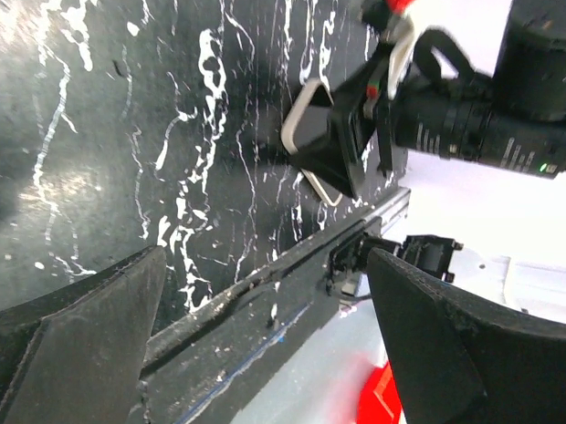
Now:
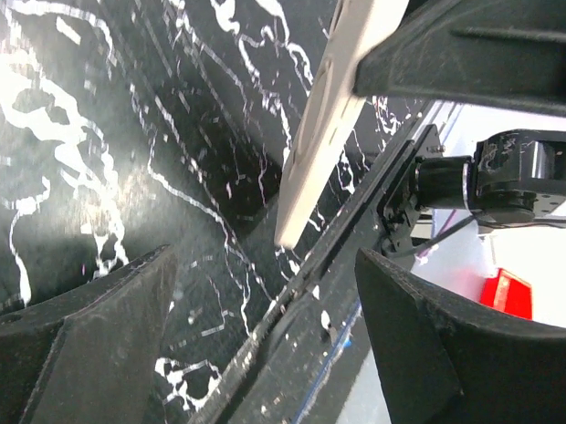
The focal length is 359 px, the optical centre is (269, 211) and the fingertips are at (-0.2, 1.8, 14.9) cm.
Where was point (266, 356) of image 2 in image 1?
[233, 311]
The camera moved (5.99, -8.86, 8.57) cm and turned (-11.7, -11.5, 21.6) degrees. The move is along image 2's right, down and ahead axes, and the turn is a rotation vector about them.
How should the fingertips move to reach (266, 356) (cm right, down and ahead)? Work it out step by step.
Same point in image 1: (233, 311)
Lens distortion: small
Corrected for the turn = (233, 311) rotated by (11.7, 11.5, -21.6) degrees = (329, 230)
Parallax in y = 230 - 356 = -126 px
Pixels from centre = 230 - 211 = 19 px
Depth = (focal length × move down - pixels from centre × move ahead) / parallax = (359 × (-8.86) - 19 × 8.57) / (-126) = (-3180.74 - 162.83) / (-126) = -3343.57 / (-126) = 26.5 cm
Right of the camera = (x - centre x) × depth / focal length = (266 - 269) × 26.5 / 359 = -0.2 cm
Down from the camera = (y - centre y) × depth / focal length = (356 - 211) × 26.5 / 359 = 10.7 cm
Offset = (right, down, depth) - fingertips = (-0.2, 10.7, 26.5) - (-0.2, 1.8, 14.9) = (0.0, 8.9, 11.6) cm
Is that point where the fingertips would close? no
